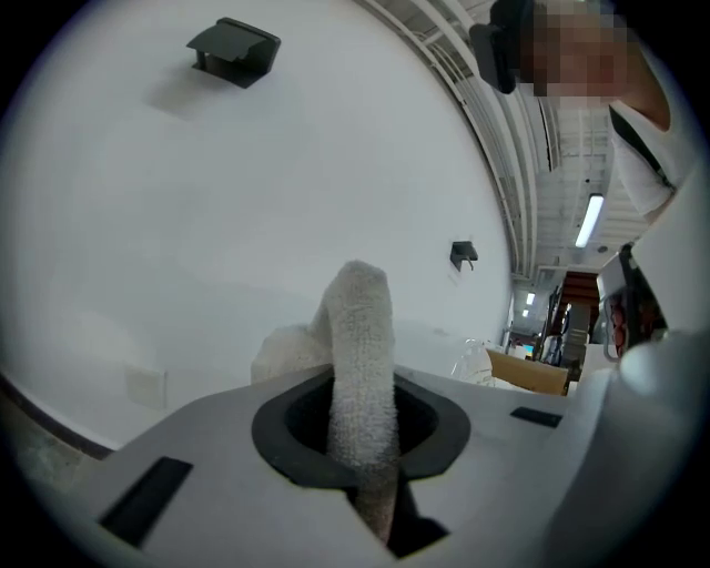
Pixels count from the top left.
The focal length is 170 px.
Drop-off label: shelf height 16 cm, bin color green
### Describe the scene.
A fuzzy, light-colored piece of fabric pokes through a dark-rimmed opening in a gray surface, in front of a large white wall with dark fixtures on it. On the right, a person with a blurred face leans into view beneath a high ceiling with exposed beams and lights. Farther back there is a cardboard box and some cluttered equipment.

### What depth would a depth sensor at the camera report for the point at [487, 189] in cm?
145.4

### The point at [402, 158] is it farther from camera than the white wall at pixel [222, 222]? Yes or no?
yes

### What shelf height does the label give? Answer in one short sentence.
The label gives a shelf height of 16 cm.

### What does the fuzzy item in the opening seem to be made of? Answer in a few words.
Soft terry-like fabric

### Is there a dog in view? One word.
No

